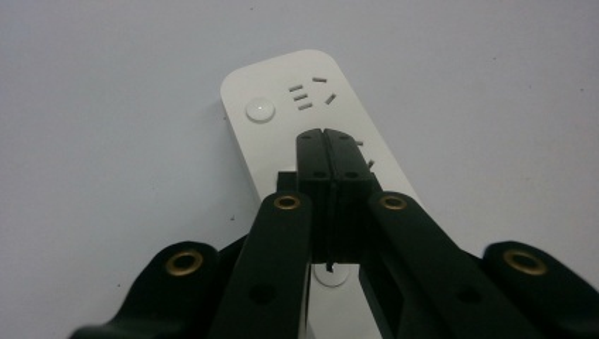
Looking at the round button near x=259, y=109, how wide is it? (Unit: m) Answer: About 0.014 meters
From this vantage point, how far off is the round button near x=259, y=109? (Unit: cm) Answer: About 15.8 centimeters
